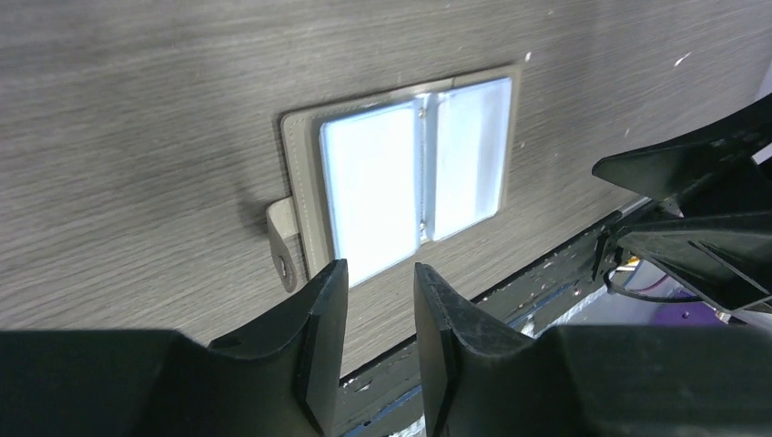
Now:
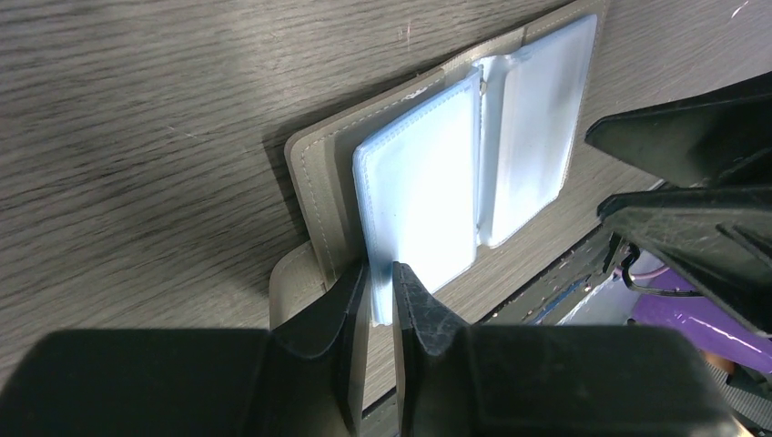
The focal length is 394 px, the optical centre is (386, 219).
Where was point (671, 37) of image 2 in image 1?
[614, 81]
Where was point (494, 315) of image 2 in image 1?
[484, 299]
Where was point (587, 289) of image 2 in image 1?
[578, 293]
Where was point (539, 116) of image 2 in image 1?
[495, 134]
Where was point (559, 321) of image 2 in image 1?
[553, 322]
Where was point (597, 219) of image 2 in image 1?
[576, 228]
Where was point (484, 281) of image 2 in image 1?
[471, 264]
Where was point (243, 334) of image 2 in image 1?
on the gripper
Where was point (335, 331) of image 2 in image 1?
on the gripper
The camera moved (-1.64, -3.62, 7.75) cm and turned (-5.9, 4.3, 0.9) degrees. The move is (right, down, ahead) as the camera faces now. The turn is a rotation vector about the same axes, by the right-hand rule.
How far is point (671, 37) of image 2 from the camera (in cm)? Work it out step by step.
In image 1: (614, 81)
Lens distortion: small
Without the rotation = (614, 81) rotated by (5.9, -4.3, -0.9) degrees = (582, 37)
Shift in x = 582 - 671 = -89 px
Pixels from centre = 582 - 386 = 196 px
Depth = (focal length * move right - pixels from centre * move ahead) / shift = (394 * (-1.64) - 196 * 7.75) / (-89) = (-646.16 - 1519) / (-89) = -2165.16 / (-89) = 24.3 cm
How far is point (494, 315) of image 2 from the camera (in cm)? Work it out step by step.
In image 1: (484, 299)
Lens distortion: small
Without the rotation = (484, 299) rotated by (5.9, -4.3, -0.9) degrees = (453, 255)
Shift in y = 255 - 315 = -60 px
Pixels from centre = 255 - 219 = 36 px
Depth = (focal length * move down - pixels from centre * move ahead) / shift = (394 * (-3.62) - 36 * 7.75) / (-60) = (-1426.28 - 279) / (-60) = -1705.28 / (-60) = 28.4 cm
